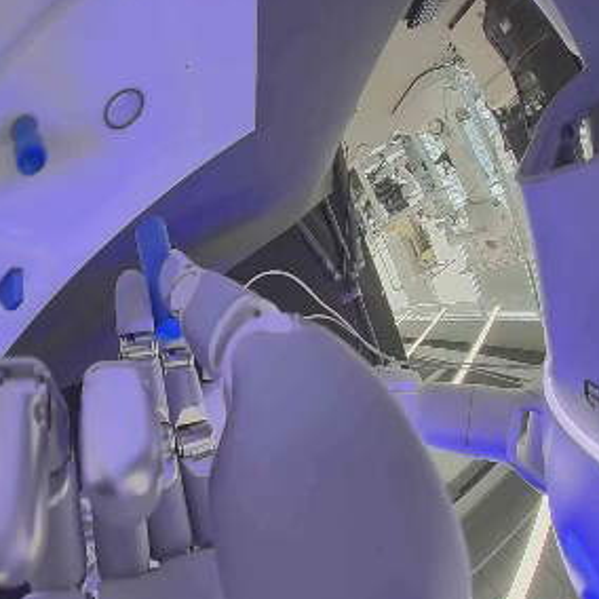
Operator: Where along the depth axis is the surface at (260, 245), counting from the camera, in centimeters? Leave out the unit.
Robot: 63.0
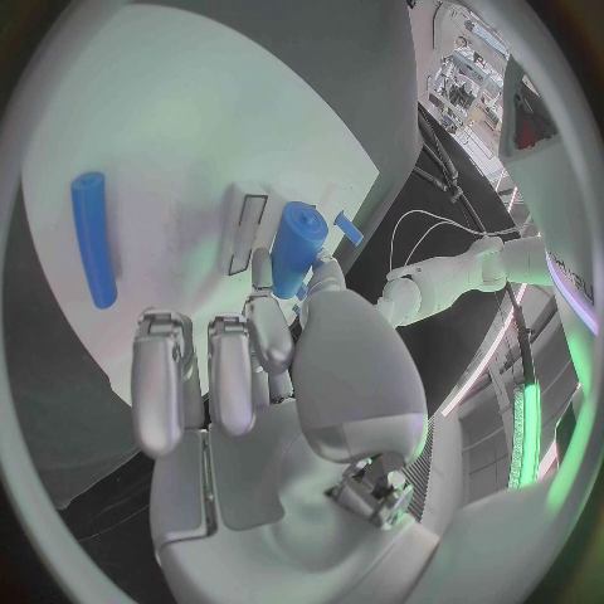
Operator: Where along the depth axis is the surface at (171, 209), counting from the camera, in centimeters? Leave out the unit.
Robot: 7.2
